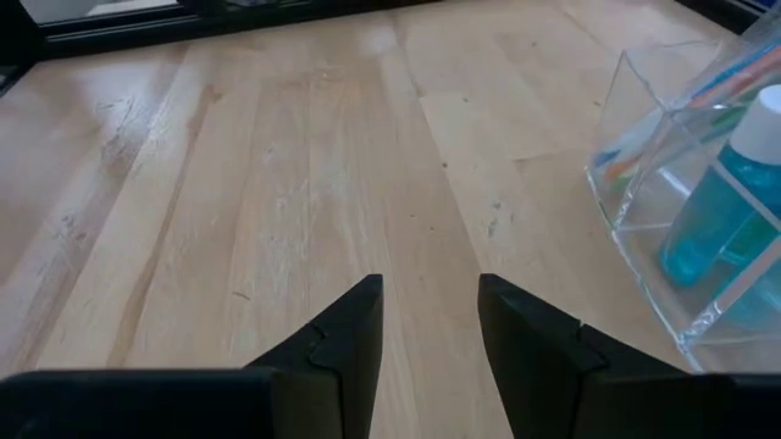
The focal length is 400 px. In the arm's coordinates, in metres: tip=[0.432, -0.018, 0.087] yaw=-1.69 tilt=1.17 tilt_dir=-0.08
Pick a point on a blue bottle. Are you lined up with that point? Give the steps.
Blue bottle: at (723, 232)
Going straight down, the gripper lands at: (439, 408)
Gap right in the image: about 0.123 m
Gap up in the image: about 0.048 m
Image right, in the arm's axes = (cos(yaw), sin(yaw)) = (cos(-1.69), sin(-1.69)) = (-0.119, -0.993)
Image up, in the arm's axes = (-sin(yaw), cos(yaw)) = (0.993, -0.119)
Move = gap right * image right + gap up * image up = 0.123 * (-0.119, -0.993) + 0.048 * (0.993, -0.119) = (0.033, -0.128) m
Target = tip + move = (0.432, -0.018) + (0.033, -0.128) = (0.465, -0.146) m
Length of the move = sqrt(0.033^2 + (-0.128)^2) = 0.132 m
Lined up (within 0.02 m)? 0.132 >= 0.02, so no
